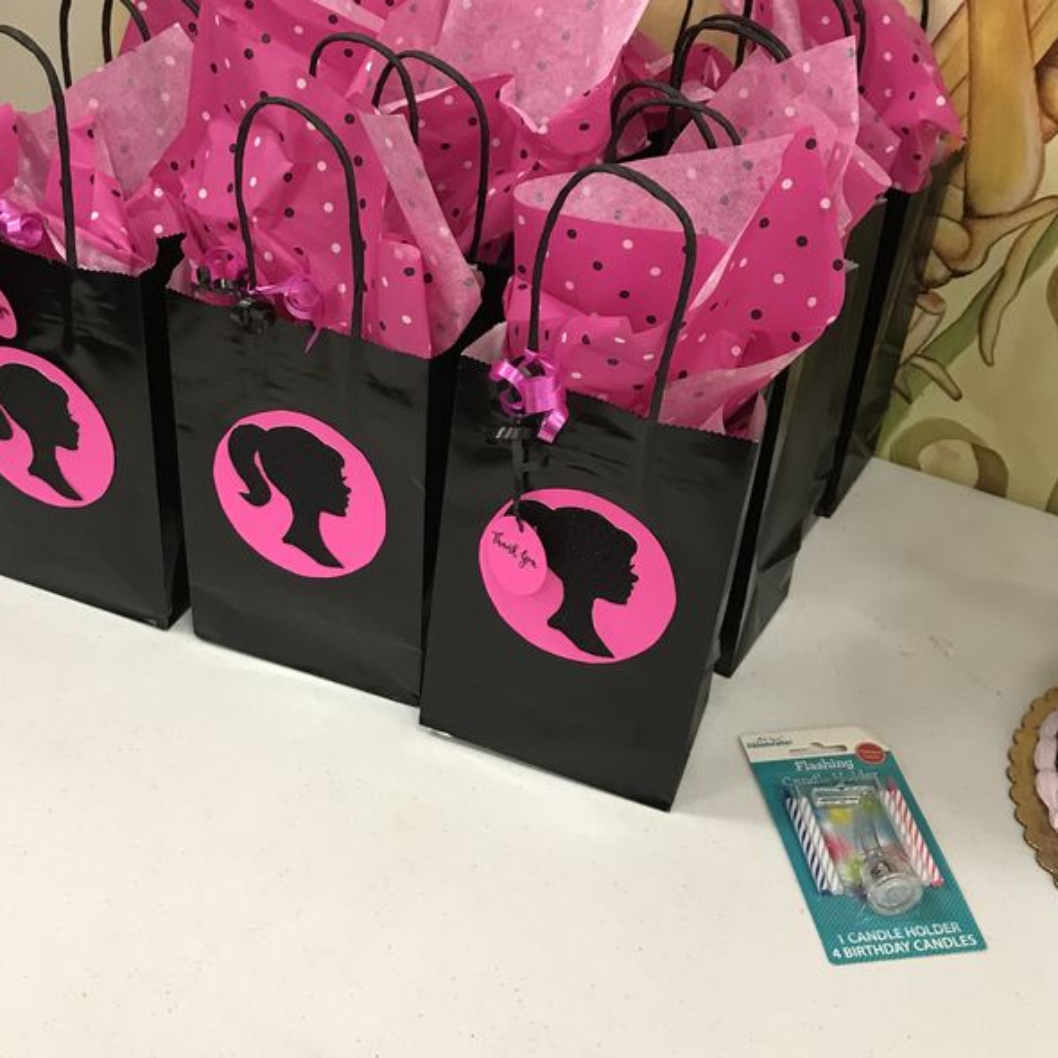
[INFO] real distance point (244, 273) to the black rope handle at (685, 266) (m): 0.21
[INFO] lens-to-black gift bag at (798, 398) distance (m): 0.86
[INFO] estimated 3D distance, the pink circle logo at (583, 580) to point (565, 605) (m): 0.02
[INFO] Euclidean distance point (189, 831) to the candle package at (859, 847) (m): 0.30
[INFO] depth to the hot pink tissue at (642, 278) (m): 0.75
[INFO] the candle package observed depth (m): 0.83
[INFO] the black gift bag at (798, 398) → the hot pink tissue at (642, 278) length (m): 0.15
